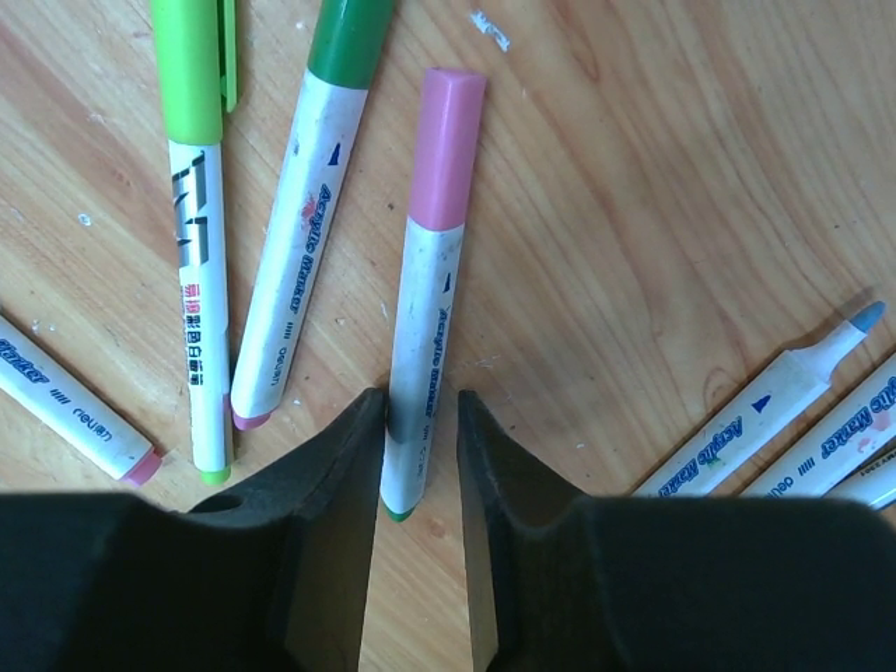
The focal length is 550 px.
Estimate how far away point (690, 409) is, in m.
0.15
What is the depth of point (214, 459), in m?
0.15
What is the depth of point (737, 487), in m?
0.16
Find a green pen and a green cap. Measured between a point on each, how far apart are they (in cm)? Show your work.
Green pen: at (198, 56), depth: about 10.1 cm
Green cap: at (350, 34), depth: about 9.8 cm
Difference in the image plane: about 2.9 cm
Depth difference = 10.1 - 9.8 = 0.3 cm
Straight-line distance = sqrt(difference in the image plane^2 + depth difference^2) = sqrt(2.9^2 + 0.3^2) = 2.9 cm
